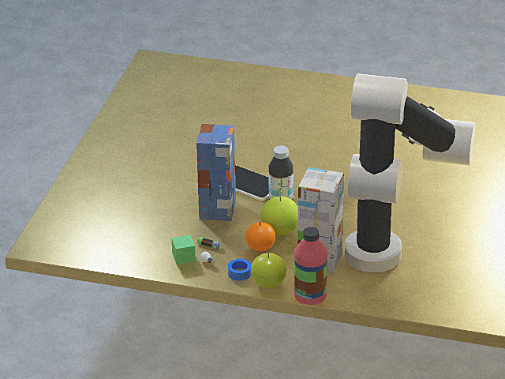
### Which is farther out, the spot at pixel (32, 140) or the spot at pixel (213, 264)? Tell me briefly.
The spot at pixel (32, 140) lies farther out.

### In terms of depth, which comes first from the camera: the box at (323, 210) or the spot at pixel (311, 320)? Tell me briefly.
The box at (323, 210).

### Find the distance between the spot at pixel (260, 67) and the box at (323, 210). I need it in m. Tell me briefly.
It comes to 0.82 m.

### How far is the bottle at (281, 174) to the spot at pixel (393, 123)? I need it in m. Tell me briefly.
Looks like 0.36 m.

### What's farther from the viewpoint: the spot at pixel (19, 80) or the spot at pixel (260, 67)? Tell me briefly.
I'd go with the spot at pixel (19, 80).

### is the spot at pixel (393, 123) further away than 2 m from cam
Yes.

